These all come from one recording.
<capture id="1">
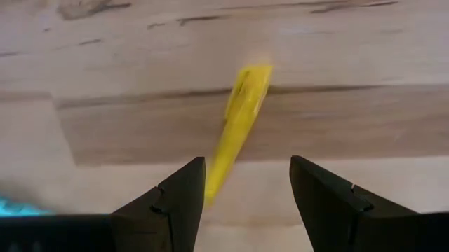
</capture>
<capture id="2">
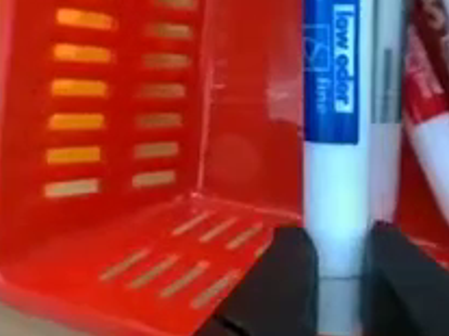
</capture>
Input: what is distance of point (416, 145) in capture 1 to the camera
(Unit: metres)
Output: 0.133 m
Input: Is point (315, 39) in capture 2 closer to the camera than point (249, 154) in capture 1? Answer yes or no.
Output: Yes
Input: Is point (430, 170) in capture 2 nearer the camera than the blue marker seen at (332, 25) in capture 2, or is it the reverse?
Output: The blue marker seen at (332, 25) in capture 2
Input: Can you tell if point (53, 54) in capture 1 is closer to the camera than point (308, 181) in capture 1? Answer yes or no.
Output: No
